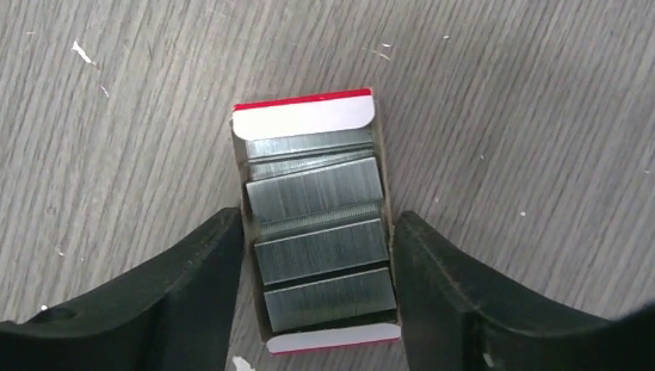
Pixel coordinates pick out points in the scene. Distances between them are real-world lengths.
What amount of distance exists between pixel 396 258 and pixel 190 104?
72 mm

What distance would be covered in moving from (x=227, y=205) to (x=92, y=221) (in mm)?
41

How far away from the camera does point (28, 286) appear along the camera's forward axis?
0.516 feet

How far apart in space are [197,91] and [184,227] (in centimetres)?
4.0

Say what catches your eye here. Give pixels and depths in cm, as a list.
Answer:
- small open card tray (302, 118): 13.1 cm
- counter (600, 43): 14.3 cm
- staples (315, 191): 13.5 cm

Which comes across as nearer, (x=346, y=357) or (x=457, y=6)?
(x=457, y=6)

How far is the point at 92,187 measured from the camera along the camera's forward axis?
15.1 cm

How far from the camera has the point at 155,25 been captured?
0.14 metres

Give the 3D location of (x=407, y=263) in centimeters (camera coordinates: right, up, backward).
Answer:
(1.8, -1.8, -12.1)

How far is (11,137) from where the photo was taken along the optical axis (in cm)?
14.9

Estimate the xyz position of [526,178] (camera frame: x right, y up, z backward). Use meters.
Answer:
(0.058, 0.002, -0.150)

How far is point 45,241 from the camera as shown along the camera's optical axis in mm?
155

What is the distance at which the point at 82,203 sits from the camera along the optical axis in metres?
0.15

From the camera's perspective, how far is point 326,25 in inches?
5.59

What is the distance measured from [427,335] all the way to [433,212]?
2.29 inches

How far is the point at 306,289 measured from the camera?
0.452 feet
